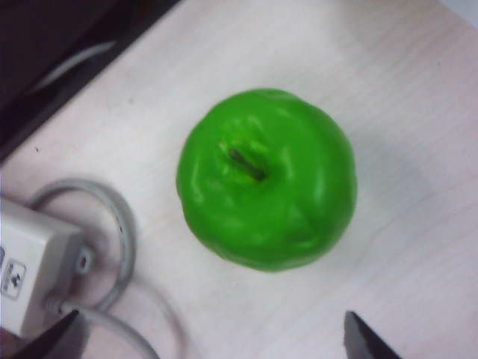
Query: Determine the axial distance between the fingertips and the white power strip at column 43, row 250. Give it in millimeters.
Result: 71 mm.
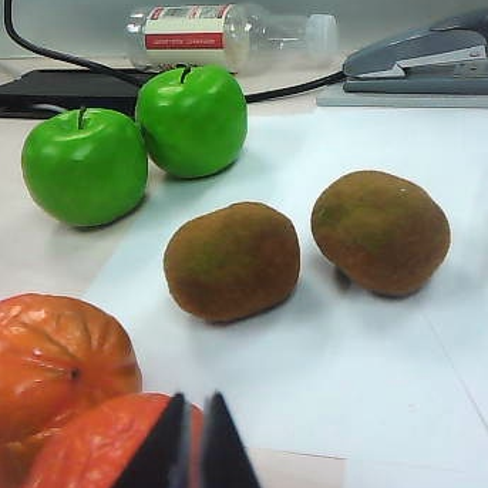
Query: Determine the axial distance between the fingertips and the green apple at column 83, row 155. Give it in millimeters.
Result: 276 mm.
